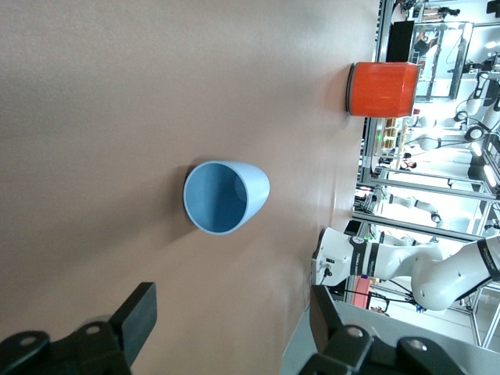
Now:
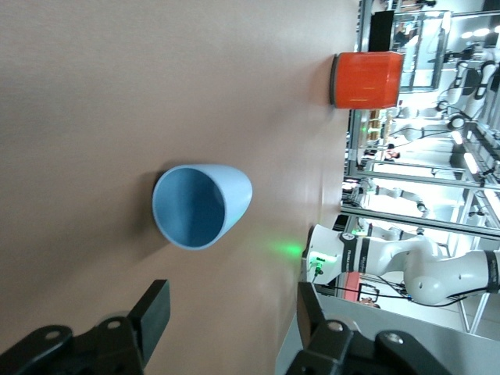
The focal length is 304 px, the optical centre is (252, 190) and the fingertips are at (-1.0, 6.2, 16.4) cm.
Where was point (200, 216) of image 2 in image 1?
[224, 206]
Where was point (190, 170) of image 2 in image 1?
[218, 165]
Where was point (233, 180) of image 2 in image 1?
[254, 176]
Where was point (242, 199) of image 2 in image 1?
[261, 194]
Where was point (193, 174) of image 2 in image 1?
[220, 169]
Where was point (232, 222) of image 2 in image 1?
[252, 212]
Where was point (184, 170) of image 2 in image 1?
[213, 165]
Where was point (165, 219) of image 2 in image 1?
[193, 207]
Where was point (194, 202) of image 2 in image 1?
[219, 194]
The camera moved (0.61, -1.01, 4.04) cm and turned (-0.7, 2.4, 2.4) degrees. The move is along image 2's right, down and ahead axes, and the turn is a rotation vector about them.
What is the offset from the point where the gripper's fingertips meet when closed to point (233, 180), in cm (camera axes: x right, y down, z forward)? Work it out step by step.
In image 1: (254, 176)
Lens distortion: small
Without the rotation = (254, 176) rotated by (0.7, -2.4, -2.4) degrees = (241, 172)
Parallax in x = 241 - 233 = 8 px, too small to triangulate
Depth by eye ~ 30.1 cm
Right of the camera = (x - centre x) * depth / focal length = (233 - 252) * 30.1 / 304 = -1.9 cm
Down from the camera = (y - centre y) * depth / focal length = (180 - 190) * 30.1 / 304 = -1.0 cm
From the fingertips = (right, down, depth) - fingertips = (-1.9, -1.0, 30.1) - (-1.0, 6.2, 16.4) = (-0.9, -7.2, 13.7) cm
Would the fingertips close on that exact spot? no
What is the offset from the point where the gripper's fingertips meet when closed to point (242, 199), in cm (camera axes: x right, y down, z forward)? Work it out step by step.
In image 1: (261, 194)
Lens distortion: small
Without the rotation = (261, 194) rotated by (0.7, -2.4, -2.4) degrees = (248, 190)
Parallax in y = 190 - 199 = -9 px, too small to triangulate
Depth by eye ~ 31.0 cm
Right of the camera = (x - centre x) * depth / focal length = (242 - 252) * 31.0 / 304 = -1.0 cm
Down from the camera = (y - centre y) * depth / focal length = (199 - 190) * 31.0 / 304 = 0.9 cm
From the fingertips = (right, down, depth) - fingertips = (-1.0, 0.9, 31.0) - (-1.0, 6.2, 16.4) = (0.0, -5.3, 14.6) cm
Would the fingertips close on that exact spot? no
